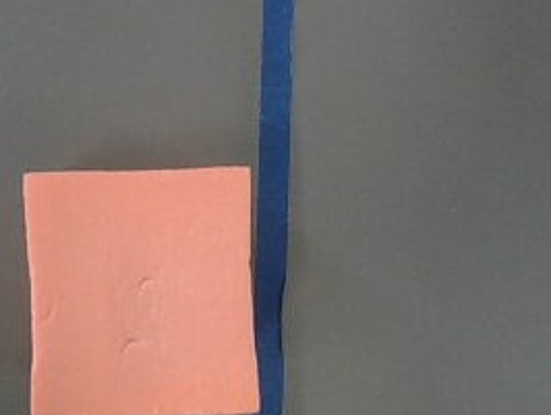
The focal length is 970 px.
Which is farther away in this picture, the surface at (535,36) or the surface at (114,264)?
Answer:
The surface at (535,36)
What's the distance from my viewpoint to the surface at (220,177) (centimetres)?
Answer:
24.2 centimeters
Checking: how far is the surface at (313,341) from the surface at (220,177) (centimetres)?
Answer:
8.6 centimeters
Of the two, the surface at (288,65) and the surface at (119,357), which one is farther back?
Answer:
The surface at (288,65)
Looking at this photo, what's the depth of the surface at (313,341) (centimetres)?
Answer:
30.7 centimeters
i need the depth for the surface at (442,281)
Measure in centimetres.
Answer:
31.2 centimeters
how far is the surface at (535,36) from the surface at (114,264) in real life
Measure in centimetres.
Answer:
15.8 centimeters
